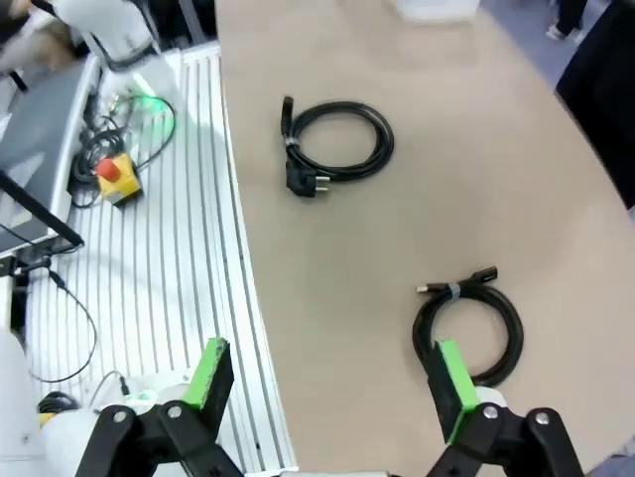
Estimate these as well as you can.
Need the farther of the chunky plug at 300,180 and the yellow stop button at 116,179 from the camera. the yellow stop button
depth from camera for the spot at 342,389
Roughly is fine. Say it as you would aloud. thirty-eight centimetres
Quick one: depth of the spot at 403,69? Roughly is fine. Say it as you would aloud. fifty-six centimetres
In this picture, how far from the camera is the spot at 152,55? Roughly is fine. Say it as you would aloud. sixty-nine centimetres
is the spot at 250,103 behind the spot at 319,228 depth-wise yes
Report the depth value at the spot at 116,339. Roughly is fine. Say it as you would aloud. fifty-six centimetres
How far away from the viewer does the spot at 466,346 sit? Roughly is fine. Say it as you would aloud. thirty-eight centimetres
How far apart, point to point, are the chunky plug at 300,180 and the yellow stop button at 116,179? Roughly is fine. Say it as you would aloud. forty-one centimetres
